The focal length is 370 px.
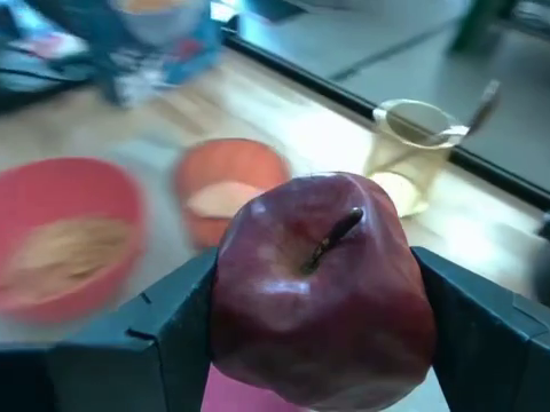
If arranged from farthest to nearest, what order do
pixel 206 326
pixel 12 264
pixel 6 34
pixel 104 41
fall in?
1. pixel 6 34
2. pixel 104 41
3. pixel 12 264
4. pixel 206 326

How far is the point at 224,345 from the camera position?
0.087m

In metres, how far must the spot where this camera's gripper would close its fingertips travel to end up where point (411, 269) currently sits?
0.028

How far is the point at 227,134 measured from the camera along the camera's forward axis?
1.625 ft

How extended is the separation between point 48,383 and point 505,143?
89.30 inches

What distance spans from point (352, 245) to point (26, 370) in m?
0.065

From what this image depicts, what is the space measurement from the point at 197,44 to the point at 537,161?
1920 millimetres

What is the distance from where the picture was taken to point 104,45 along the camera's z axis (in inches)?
17.80

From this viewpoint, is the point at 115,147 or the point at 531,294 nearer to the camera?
the point at 531,294

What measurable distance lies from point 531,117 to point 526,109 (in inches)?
3.26

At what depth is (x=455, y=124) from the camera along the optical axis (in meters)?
0.368

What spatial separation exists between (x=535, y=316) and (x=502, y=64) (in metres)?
3.072

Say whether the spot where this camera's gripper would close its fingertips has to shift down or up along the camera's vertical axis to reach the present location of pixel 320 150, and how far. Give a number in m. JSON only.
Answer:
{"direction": "up", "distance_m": 0.090}

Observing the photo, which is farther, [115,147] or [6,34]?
[6,34]

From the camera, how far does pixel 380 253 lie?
0.271 feet

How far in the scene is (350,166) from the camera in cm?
46.3

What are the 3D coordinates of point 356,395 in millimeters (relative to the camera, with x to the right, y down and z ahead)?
(20, 45, 88)

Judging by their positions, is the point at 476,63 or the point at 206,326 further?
the point at 476,63

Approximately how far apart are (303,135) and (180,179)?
25.5 centimetres

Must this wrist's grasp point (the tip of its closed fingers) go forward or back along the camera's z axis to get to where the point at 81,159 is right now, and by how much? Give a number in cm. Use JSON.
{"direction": "forward", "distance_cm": 22.4}

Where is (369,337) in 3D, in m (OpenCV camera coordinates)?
(0.020, 0.028, 0.078)

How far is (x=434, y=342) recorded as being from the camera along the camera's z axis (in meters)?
0.085

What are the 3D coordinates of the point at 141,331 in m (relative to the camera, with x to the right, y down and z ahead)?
(-0.022, 0.021, 0.062)

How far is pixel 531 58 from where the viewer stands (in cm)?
261.4

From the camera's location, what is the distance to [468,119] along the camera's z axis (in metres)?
2.036

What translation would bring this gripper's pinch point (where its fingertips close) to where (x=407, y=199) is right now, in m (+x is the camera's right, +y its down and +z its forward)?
(0.127, -0.025, 0.286)

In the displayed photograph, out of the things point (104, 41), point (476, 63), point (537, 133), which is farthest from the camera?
point (476, 63)
